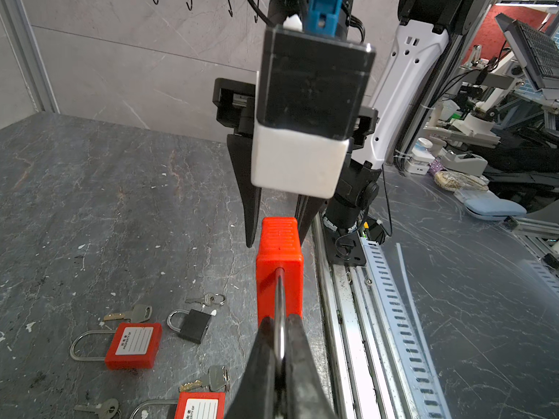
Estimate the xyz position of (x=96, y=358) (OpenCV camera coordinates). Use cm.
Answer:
(-19.8, 15.1, 27.7)

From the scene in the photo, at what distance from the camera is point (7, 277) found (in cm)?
32.4

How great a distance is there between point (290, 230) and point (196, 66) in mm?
662

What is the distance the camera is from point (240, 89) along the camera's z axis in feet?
0.510

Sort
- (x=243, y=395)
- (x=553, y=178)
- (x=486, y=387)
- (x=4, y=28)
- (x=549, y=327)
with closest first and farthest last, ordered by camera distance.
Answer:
(x=243, y=395) < (x=486, y=387) < (x=549, y=327) < (x=4, y=28) < (x=553, y=178)

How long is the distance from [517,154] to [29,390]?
167.3 centimetres

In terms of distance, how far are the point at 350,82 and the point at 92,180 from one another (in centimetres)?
56.0

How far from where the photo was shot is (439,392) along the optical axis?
31.4 cm

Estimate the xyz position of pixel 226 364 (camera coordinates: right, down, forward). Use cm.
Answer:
(-6.2, 16.9, 29.8)

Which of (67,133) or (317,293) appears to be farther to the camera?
(67,133)

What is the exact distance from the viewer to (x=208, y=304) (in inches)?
13.48

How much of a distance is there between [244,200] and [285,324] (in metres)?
0.106

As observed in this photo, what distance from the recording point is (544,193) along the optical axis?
117.8 cm

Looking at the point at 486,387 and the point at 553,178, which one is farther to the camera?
the point at 553,178

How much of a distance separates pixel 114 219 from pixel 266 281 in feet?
1.370

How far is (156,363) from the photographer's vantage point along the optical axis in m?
0.287

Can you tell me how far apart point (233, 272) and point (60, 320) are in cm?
20.9

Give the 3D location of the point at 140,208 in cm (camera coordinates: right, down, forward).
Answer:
(-25.4, -0.4, 45.1)

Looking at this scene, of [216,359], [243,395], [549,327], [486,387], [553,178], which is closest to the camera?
[243,395]

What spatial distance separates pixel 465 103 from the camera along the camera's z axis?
3.828ft

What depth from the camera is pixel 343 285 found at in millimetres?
406

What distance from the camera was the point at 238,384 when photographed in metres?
0.286

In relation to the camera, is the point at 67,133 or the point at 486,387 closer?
the point at 486,387
